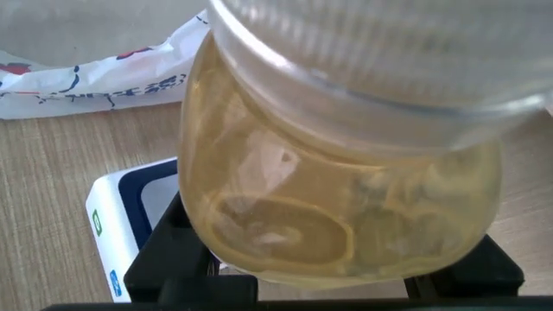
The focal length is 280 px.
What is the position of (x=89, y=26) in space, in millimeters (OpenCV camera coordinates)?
(-199, -137, 298)

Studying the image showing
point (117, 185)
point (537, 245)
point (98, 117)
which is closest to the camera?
point (117, 185)

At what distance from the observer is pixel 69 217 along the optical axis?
0.691ft

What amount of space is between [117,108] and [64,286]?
0.15 m

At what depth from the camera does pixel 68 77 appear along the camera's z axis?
192mm

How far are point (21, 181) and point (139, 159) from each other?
0.09 metres

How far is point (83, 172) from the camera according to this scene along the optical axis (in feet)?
0.76

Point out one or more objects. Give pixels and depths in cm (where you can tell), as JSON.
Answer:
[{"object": "bottle", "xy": [346, 190]}, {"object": "scanner", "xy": [130, 216], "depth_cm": 18.1}]

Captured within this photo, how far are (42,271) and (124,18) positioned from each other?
27.5 centimetres

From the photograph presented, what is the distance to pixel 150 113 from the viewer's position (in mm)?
294

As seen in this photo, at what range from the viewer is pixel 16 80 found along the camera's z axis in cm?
17.9

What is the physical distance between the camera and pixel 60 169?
22.3 centimetres

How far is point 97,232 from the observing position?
0.657 feet

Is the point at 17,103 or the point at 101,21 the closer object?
the point at 17,103

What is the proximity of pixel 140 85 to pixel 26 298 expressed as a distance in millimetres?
167

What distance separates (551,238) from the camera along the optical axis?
0.31 meters

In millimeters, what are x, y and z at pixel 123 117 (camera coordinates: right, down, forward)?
(-149, -37, 276)

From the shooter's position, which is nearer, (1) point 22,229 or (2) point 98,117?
(1) point 22,229
